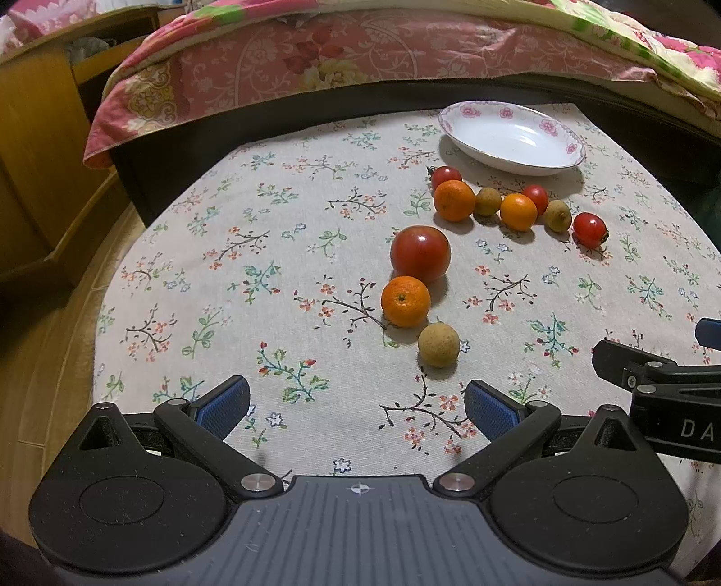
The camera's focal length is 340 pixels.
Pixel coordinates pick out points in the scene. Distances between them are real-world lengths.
1. Point (120, 146) to point (184, 222), how far?
around 22.0 cm
2. Say how far point (384, 341) is from point (617, 428).
around 15.3 cm
3. Any idea how far point (548, 181) is from point (312, 121)?
around 31.2 cm
4. Would you say point (120, 146) lies more than 30 cm from where the camera is?
yes
5. What distance separates point (617, 428) from the camera?
around 7.2 cm
6. How far is point (384, 341) from me, looking through this camera?
around 21.2 cm
7. Is point (184, 222) located more distant from the camera compared to point (501, 462)?
yes
8. For this photo, is point (312, 121) or point (548, 181) closer to the camera?
point (548, 181)
